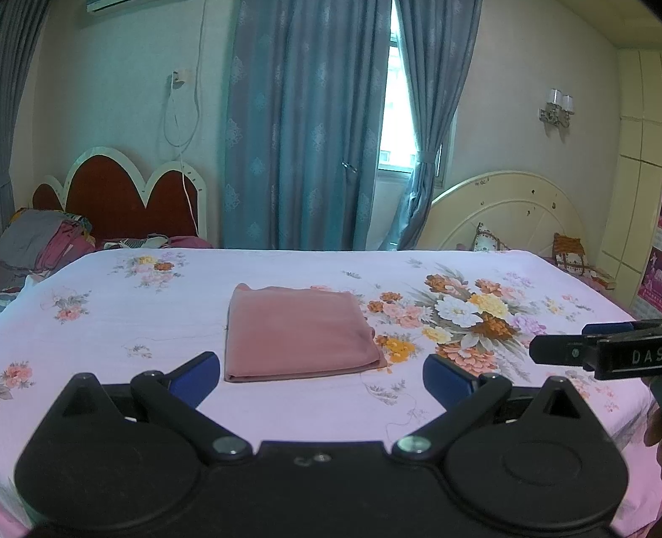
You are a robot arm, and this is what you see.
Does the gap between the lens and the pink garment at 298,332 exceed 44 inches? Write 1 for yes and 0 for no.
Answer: 0
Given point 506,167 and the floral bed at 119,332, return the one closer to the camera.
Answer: floral bed at 119,332
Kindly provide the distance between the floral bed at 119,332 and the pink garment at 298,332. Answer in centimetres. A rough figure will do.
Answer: 34
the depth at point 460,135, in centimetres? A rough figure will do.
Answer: 171
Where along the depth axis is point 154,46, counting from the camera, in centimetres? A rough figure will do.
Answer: 129
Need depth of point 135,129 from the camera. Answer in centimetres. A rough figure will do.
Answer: 147
